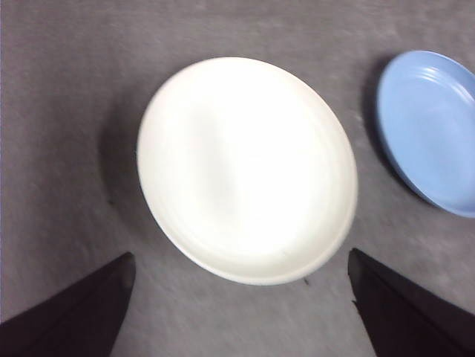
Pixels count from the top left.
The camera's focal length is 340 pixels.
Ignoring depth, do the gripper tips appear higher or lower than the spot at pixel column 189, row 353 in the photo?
Higher

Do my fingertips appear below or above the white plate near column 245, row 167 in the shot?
Below

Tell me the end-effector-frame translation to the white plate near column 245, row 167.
Right 0.001 meters, then down 0.031 meters, then forward 0.197 meters

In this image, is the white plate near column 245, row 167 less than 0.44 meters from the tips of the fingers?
Yep

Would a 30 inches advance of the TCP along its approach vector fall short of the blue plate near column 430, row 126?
Nope

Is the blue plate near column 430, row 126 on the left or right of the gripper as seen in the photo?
right

